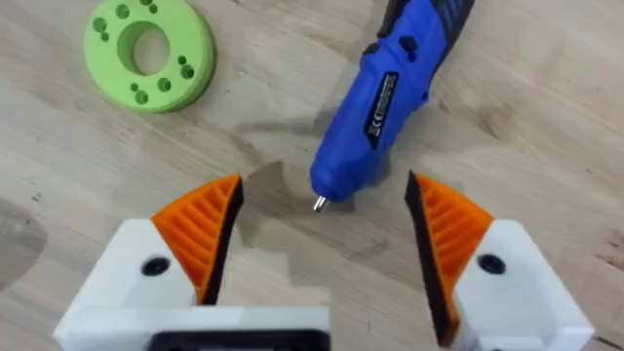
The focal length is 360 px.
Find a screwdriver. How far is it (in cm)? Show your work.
Pixel: (402, 59)
Opposite edges: (352, 84), (410, 113)
Size in the image = sqrt((410 - 352)^2 + (113 - 84)^2) = 65 px
True size ≈ 4.4 cm
Distance from the camera = focal length * true size / size in the image = 360 * 4.4 / 65 = 24.4 cm
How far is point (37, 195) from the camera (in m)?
0.283
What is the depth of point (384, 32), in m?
0.238
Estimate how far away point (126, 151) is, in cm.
27.9
